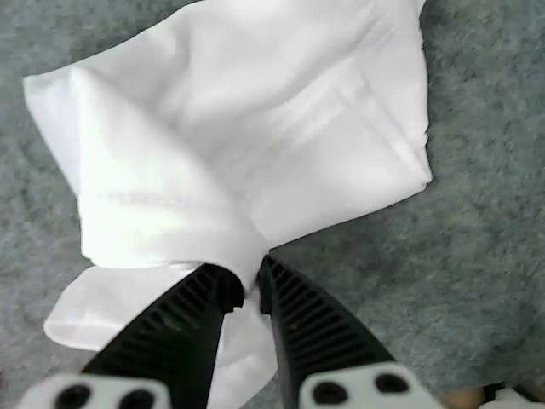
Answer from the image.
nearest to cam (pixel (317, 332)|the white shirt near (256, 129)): pixel (317, 332)
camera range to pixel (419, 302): 0.252 m
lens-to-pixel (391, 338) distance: 0.256 m
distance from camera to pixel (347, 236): 0.241 m
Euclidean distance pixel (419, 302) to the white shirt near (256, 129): 0.153 m
